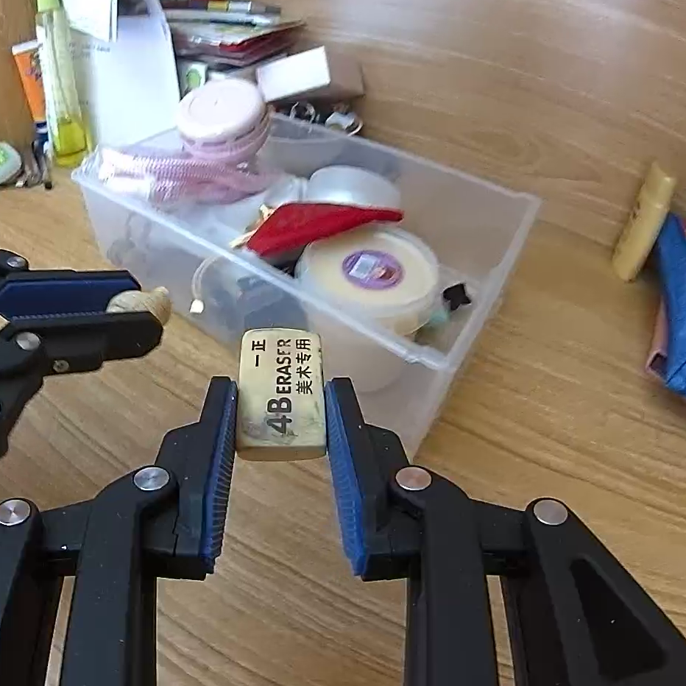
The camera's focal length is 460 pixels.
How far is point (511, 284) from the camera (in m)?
0.31
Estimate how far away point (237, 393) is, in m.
0.12
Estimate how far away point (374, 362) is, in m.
0.18
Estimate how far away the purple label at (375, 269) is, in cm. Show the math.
True size: about 2.9 cm
Endpoints: (342, 269), (402, 269)
Size in the image = 402 - 342 = 60 px
Distance from the camera = focal length * true size / size in the image = 460 * 2.9 / 60 = 22.2 cm
